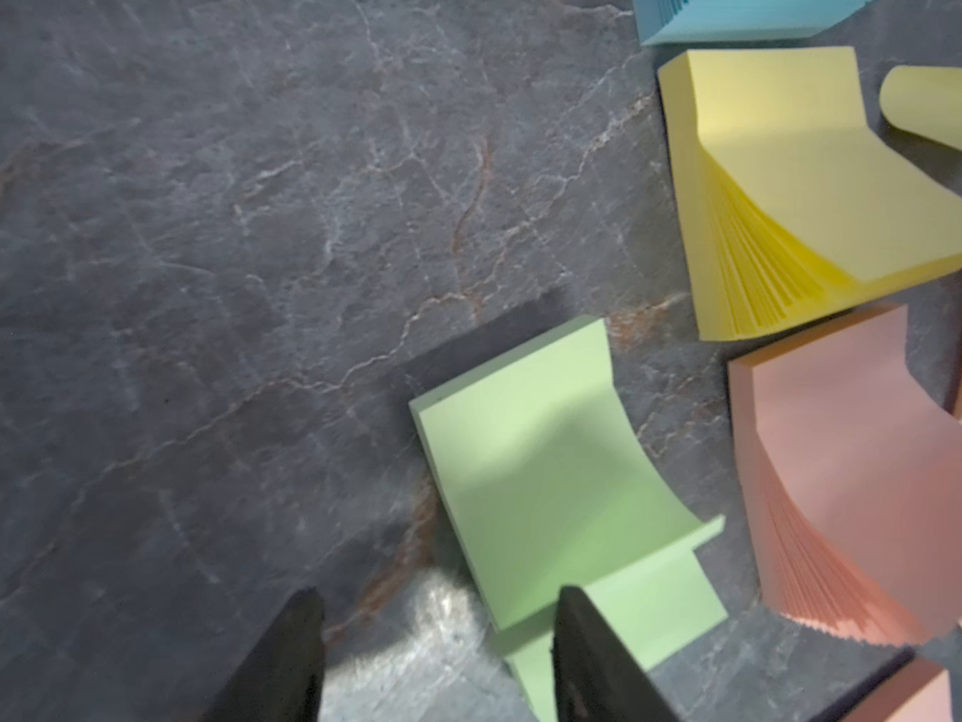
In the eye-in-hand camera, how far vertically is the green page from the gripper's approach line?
Up: 0.4 in
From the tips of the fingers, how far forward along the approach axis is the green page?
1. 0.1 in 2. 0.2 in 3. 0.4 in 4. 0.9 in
4
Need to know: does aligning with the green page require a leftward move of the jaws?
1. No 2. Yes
1
